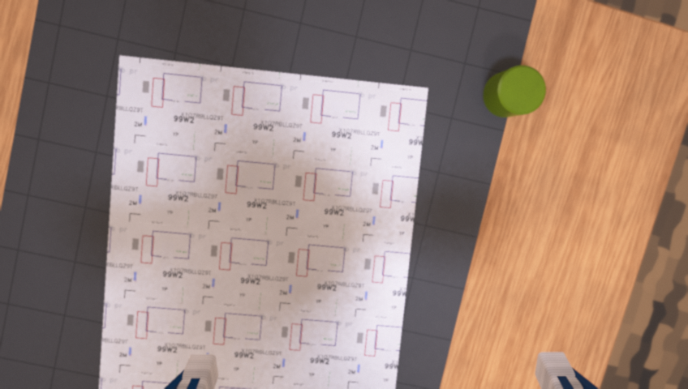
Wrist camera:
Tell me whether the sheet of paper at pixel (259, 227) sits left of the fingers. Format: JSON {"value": true}
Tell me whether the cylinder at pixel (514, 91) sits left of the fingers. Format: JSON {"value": false}
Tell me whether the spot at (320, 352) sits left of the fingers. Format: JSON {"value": true}
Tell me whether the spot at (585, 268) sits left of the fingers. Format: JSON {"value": false}
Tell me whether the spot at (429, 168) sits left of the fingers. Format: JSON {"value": false}
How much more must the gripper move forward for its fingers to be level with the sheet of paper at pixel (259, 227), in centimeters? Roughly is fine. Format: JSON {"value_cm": 20}
